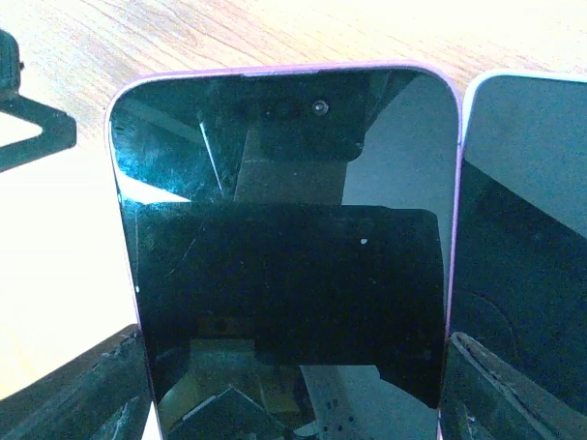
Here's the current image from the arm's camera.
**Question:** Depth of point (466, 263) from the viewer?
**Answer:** Around 6.5 inches.

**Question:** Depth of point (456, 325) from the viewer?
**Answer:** Around 6.3 inches.

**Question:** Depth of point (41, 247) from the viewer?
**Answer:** Around 9.8 inches.

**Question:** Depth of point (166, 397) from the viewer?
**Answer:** Around 3.5 inches.

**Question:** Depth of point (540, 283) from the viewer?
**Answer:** Around 6.1 inches.

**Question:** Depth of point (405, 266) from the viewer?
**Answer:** Around 3.3 inches.

